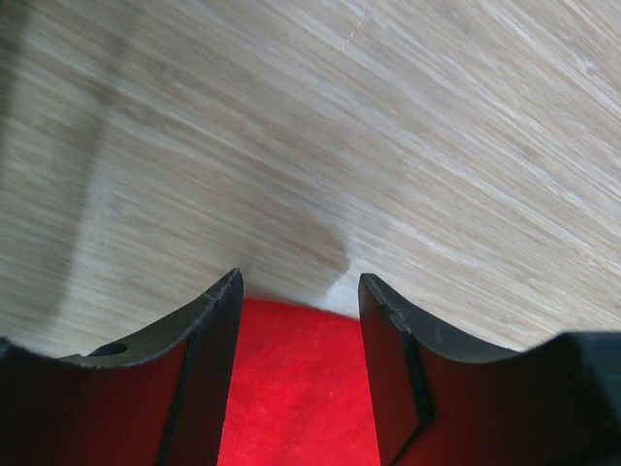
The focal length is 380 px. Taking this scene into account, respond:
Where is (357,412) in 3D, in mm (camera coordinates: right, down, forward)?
(22, 85, 181)

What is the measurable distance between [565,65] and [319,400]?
7.40 inches

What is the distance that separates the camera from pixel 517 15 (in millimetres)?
158

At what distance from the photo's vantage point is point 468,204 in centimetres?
17.2

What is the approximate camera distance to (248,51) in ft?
0.447

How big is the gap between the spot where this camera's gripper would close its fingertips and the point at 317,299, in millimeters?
19

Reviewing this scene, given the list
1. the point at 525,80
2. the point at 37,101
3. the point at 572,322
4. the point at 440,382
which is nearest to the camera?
the point at 440,382

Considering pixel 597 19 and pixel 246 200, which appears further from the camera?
pixel 597 19

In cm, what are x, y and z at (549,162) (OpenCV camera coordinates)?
(11.3, -3.4, 17.8)

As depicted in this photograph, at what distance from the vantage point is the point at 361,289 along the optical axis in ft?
0.481

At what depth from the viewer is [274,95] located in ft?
0.464

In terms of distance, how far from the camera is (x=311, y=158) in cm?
15.0

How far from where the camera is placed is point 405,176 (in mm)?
162

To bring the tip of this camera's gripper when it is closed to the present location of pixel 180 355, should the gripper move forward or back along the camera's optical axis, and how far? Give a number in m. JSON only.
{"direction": "back", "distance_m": 0.073}

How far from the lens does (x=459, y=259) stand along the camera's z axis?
178mm

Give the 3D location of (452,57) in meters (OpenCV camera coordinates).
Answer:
(0.058, -0.073, 0.155)

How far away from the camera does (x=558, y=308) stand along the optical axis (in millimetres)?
200

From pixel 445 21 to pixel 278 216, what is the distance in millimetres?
103

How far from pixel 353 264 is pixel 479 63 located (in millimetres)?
100

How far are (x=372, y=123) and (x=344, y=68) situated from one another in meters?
0.024

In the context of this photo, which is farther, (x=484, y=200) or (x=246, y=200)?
(x=484, y=200)

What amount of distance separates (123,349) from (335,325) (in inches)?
4.15

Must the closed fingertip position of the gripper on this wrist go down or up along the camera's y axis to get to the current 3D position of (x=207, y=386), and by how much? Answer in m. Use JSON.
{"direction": "down", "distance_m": 0.020}

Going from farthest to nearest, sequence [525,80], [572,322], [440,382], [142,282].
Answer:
[572,322] → [525,80] → [142,282] → [440,382]

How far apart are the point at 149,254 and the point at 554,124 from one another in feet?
0.609

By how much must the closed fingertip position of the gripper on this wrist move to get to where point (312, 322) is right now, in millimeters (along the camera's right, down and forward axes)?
(4, 20, 16)
